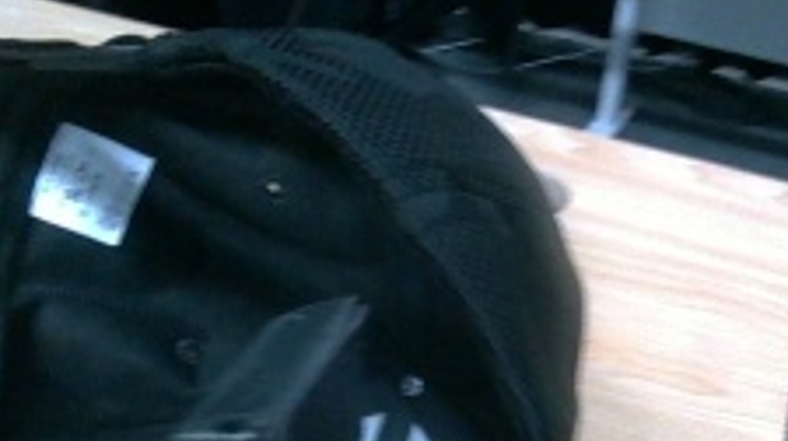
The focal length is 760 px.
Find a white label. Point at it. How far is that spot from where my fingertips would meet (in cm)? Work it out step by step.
Where the fingertips would meet: pixel (563, 365), depth ≈ 11.2 cm
White label: pixel (92, 173), depth ≈ 22.5 cm
Forward = object depth - fingertip depth = 22.5 - 11.2 = 11.3 cm
Right of the fingertips ≈ -13.1 cm
Down from the fingertips ≈ -5.1 cm
Straight-line distance = √(forward² + right² + down²) = √(11.3² + (-13.1)² + (-5.1)²) = 18.0 cm
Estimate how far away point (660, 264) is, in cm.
37.5
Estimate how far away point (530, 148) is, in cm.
44.8
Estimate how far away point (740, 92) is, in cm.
201.8
